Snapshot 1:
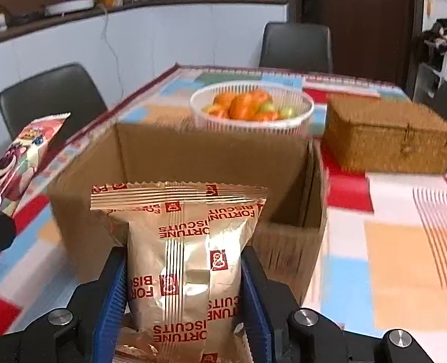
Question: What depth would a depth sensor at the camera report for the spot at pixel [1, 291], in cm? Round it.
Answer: approximately 32 cm

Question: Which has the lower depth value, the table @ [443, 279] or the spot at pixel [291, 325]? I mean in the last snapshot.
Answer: the spot at pixel [291, 325]

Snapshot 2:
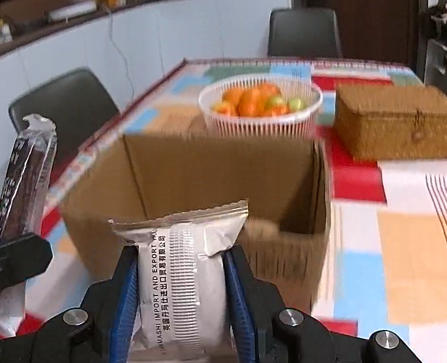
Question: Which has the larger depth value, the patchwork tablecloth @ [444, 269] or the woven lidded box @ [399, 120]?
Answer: the woven lidded box

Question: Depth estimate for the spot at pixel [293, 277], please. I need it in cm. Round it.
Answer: approximately 24 cm

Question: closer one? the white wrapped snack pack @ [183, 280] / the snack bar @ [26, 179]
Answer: the white wrapped snack pack

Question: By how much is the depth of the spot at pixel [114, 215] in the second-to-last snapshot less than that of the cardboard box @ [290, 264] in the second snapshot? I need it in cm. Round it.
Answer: 12 cm

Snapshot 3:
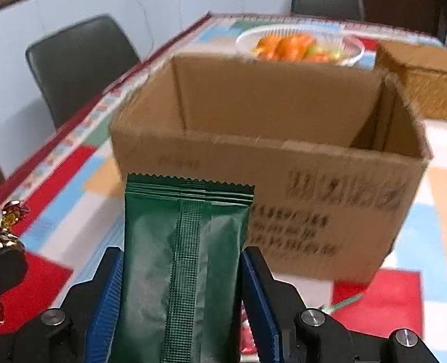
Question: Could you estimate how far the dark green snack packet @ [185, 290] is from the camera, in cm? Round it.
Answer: approximately 11 cm

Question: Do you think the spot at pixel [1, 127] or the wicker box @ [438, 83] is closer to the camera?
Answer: the wicker box @ [438, 83]

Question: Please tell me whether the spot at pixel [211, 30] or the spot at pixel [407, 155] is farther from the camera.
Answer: the spot at pixel [211, 30]

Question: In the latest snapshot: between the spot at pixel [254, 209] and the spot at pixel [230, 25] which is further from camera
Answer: the spot at pixel [230, 25]

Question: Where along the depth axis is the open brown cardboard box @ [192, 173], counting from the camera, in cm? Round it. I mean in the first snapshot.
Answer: approximately 38 cm

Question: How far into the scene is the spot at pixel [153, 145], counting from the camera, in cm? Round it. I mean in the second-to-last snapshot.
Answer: approximately 38 cm

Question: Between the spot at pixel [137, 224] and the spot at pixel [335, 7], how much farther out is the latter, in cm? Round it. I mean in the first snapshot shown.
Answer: approximately 194 cm

